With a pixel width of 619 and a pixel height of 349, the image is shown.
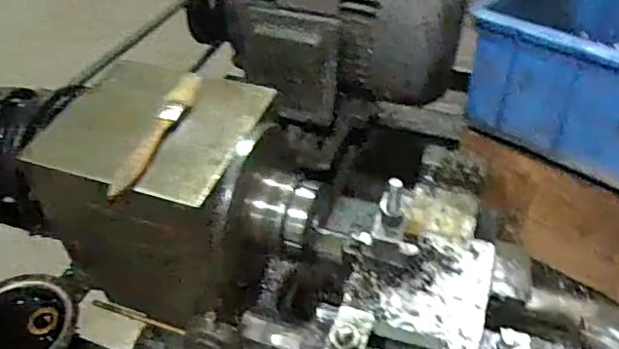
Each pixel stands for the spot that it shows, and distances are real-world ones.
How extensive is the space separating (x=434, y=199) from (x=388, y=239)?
13.9cm

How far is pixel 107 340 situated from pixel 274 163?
0.289m

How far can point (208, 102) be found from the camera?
51.0 cm

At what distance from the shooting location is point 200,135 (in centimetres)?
48.1

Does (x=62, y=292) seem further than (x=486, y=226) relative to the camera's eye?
Yes

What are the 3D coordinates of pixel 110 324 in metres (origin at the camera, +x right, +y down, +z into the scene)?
(-0.238, 0.178, 0.683)

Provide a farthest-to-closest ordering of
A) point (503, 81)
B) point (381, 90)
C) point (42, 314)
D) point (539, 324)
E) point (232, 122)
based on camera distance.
point (381, 90)
point (42, 314)
point (503, 81)
point (539, 324)
point (232, 122)

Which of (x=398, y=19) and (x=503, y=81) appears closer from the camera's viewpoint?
(x=503, y=81)

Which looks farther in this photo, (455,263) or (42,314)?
(42,314)

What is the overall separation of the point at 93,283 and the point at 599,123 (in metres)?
0.533

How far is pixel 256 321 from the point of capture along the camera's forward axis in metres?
0.555

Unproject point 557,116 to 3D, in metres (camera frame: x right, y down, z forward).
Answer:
(0.256, -0.060, 0.591)

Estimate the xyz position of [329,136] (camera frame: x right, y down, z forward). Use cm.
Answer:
(2.7, -5.1, 77.4)

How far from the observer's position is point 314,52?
671 millimetres

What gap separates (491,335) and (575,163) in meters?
0.220

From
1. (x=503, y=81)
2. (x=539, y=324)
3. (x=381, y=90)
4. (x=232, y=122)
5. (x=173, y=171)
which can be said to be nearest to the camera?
(x=173, y=171)

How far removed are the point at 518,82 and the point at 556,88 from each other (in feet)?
0.131

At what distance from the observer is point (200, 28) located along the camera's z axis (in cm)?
84.2

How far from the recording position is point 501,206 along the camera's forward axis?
71.4 cm

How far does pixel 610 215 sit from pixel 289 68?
0.397 metres

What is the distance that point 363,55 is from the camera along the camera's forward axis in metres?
0.730

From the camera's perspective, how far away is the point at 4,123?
0.563 m

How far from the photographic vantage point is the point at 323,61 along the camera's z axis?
0.683 metres
